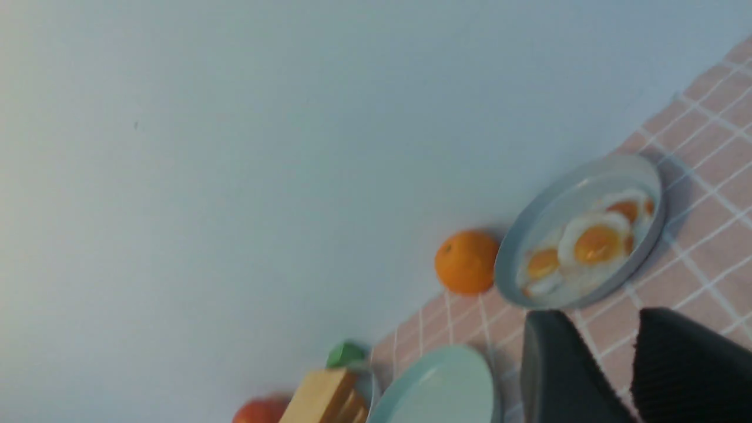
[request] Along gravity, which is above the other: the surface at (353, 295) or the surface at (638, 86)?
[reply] the surface at (353, 295)
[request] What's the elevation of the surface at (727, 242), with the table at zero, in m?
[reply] 0.000 m
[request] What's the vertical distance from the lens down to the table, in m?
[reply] 0.303 m
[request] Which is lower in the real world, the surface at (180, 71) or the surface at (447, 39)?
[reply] the surface at (447, 39)
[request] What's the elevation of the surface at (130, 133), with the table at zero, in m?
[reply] 0.403 m
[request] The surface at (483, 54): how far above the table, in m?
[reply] 0.182 m
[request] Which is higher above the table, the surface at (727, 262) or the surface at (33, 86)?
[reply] the surface at (33, 86)
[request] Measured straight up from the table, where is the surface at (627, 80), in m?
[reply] 0.055 m
